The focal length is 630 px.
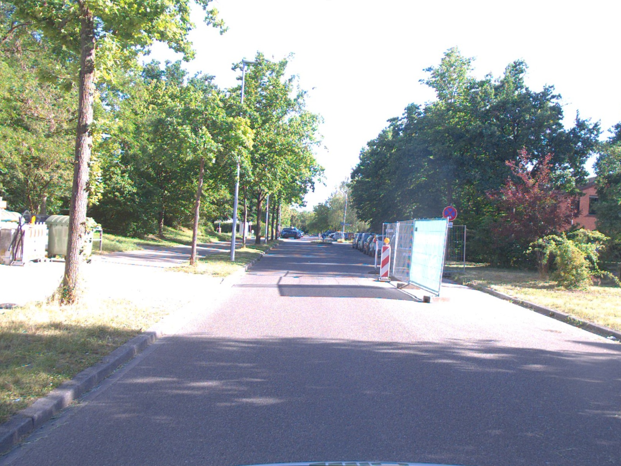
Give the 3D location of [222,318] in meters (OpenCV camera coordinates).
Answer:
(-1.59, 1.48, 11.47)

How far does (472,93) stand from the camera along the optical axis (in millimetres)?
36232

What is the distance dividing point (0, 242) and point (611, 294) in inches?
685

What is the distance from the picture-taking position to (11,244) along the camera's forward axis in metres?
17.9

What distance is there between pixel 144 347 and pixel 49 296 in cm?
506

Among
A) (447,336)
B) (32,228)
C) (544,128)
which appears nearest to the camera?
(447,336)

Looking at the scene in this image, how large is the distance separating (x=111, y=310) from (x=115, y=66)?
4.28 meters

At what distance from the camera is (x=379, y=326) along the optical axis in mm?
10644

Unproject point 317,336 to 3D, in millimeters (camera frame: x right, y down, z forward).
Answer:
(107, 1488, 9491)

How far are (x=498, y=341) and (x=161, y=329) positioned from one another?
16.6 feet

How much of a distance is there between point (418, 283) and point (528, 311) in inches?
155

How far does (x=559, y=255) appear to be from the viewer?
67.6 ft

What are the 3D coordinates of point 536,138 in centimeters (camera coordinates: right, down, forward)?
(1319, -530, 3632)

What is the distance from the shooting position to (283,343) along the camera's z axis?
889 cm

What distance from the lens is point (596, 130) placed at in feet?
108

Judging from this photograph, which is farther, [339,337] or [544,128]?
[544,128]

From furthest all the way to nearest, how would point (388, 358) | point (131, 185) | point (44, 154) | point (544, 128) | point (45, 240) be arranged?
point (131, 185) > point (544, 128) > point (44, 154) > point (45, 240) > point (388, 358)

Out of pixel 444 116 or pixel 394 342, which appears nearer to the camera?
pixel 394 342

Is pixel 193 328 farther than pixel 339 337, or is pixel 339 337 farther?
pixel 193 328

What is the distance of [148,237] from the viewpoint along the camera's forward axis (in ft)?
152

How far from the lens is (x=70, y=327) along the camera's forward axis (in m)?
8.87

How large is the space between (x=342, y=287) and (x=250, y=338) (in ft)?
28.7

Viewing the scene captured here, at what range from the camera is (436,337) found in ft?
31.3
